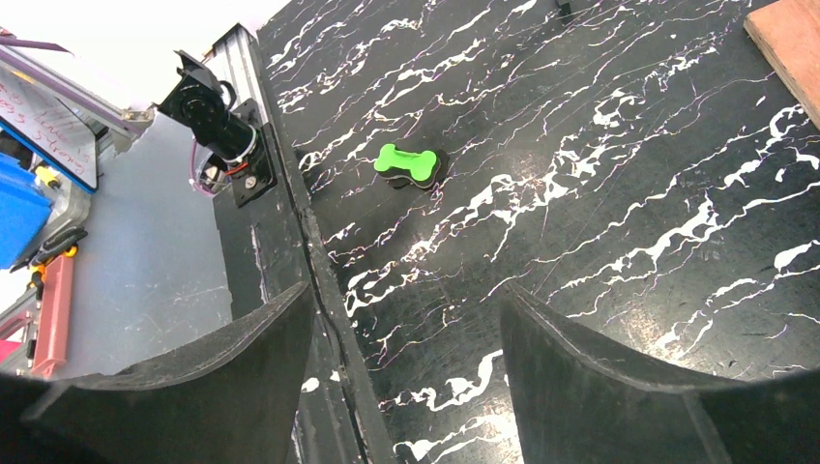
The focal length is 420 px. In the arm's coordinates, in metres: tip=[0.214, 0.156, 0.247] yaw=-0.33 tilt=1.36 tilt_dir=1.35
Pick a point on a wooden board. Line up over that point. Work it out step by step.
Wooden board: pixel (784, 24)
Where the gripper would land: (523, 372)
Error right in the image ~ 0.249 m
Error up in the image ~ 0.251 m
Image right, in the arm's axes = (cos(yaw), sin(yaw)) = (cos(-0.33), sin(-0.33)) = (0.946, -0.324)
Image up, in the arm's axes = (-sin(yaw), cos(yaw)) = (0.324, 0.946)
Move = error right * image right + error up * image up = 0.249 * (0.946, -0.324) + 0.251 * (0.324, 0.946) = (0.317, 0.157) m
New position = tip + move = (0.214, 0.156) + (0.317, 0.157) = (0.531, 0.313) m
Distance to move = sqrt(0.317**2 + 0.157**2) = 0.354 m
Lined up before the move (within 0.02 m)? 0.354 >= 0.02, so no
